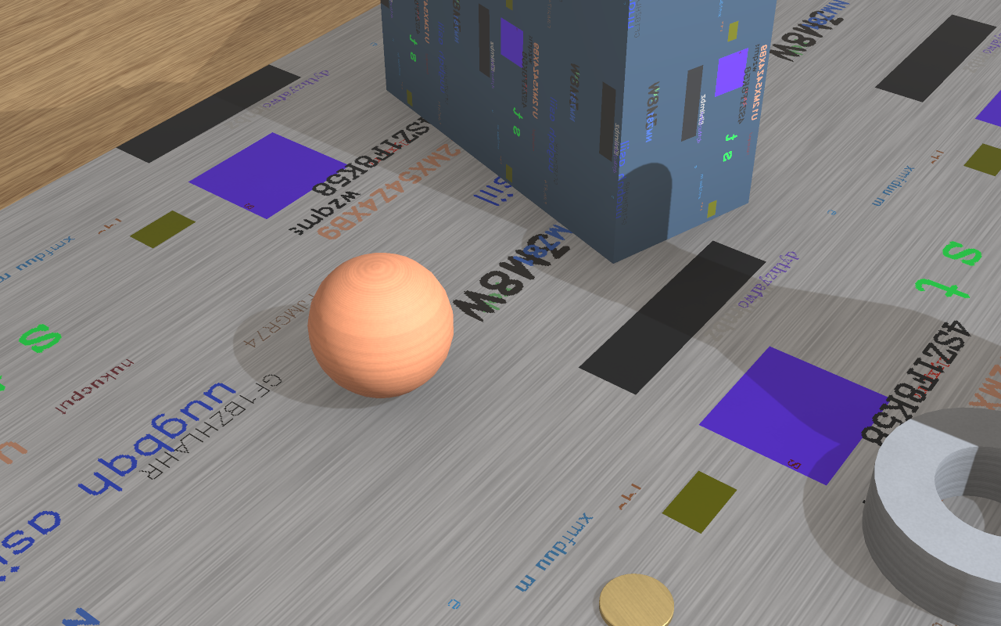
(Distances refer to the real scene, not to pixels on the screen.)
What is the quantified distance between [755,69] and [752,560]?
0.173 meters

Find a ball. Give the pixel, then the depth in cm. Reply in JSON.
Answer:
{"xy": [380, 325], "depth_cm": 36.0}

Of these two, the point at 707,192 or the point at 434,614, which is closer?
the point at 434,614

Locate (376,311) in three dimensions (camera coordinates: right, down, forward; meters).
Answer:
(-0.035, -0.001, 0.360)

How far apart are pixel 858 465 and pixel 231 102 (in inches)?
11.60

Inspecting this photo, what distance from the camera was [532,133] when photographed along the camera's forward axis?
1.477 feet

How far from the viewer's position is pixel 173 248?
448 millimetres

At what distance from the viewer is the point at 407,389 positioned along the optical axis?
1.229 ft

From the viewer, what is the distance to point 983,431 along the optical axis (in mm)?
349

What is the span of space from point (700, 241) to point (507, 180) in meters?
0.076

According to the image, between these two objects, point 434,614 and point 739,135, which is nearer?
point 434,614

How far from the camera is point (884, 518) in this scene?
0.328 m

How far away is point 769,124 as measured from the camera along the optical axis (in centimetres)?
51.1

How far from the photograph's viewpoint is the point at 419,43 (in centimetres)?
49.4

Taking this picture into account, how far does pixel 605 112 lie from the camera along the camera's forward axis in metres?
0.409

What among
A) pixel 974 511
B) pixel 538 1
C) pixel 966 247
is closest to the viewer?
pixel 974 511

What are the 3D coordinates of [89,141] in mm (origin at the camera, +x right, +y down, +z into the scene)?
(-601, -251, 1889)

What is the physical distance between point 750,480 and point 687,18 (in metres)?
0.142
